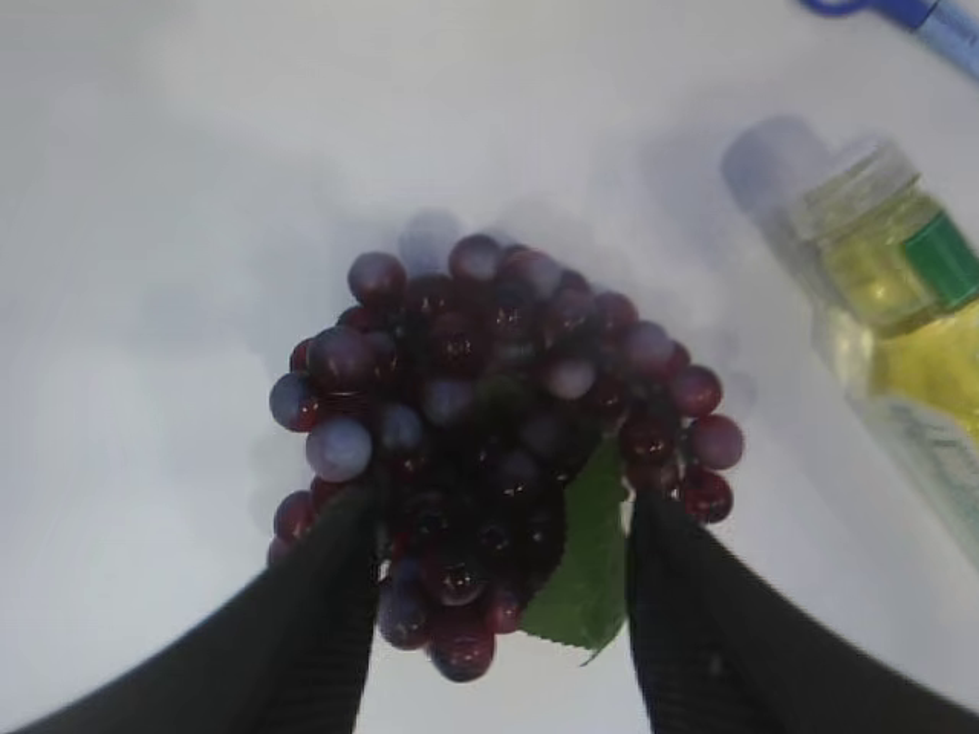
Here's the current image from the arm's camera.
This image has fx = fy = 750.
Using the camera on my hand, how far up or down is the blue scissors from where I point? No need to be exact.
up: 81 millimeters
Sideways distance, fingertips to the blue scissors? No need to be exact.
right: 169 millimeters
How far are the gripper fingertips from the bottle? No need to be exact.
189 millimeters
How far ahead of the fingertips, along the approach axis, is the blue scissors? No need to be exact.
211 millimeters
